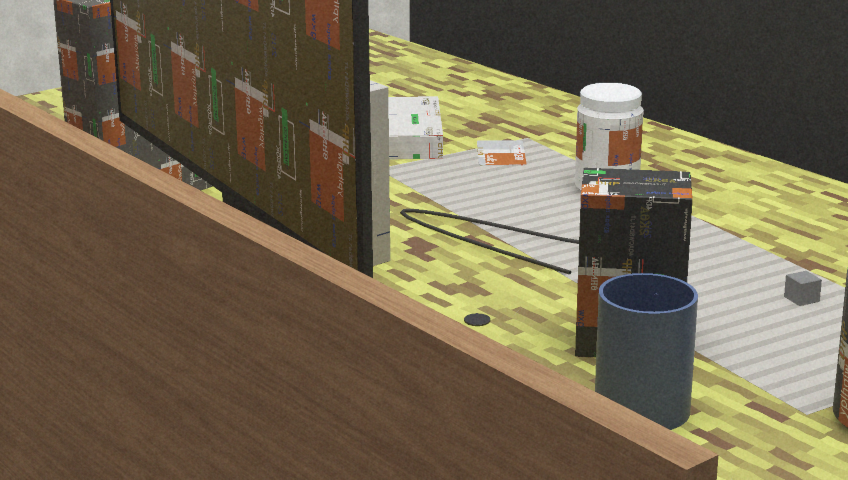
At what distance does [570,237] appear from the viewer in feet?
5.281

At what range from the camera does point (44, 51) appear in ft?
12.742

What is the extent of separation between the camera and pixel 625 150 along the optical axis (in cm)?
168.8

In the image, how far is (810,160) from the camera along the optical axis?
1913 mm

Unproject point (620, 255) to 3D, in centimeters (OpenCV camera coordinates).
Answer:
(16.2, 1.3, 132.0)

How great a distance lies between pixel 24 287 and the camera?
119.1 cm

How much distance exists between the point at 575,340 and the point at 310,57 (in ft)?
1.180

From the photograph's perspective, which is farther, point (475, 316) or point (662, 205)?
point (475, 316)

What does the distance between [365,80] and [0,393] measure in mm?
401

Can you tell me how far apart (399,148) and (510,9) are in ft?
1.701

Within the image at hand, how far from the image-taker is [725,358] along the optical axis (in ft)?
4.450

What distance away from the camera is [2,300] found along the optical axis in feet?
4.041

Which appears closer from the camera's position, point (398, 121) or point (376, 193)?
point (376, 193)

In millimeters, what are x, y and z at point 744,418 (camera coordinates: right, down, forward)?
(252, 140, 1259)

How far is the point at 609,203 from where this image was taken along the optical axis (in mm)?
1304

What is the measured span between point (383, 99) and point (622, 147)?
12.46 inches

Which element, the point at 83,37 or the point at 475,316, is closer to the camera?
the point at 475,316
